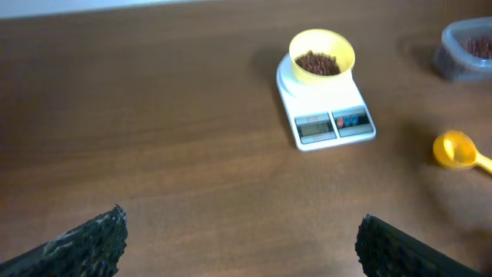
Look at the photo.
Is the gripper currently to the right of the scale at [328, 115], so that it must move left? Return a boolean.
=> False
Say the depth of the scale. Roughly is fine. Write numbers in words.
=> Forty-seven centimetres
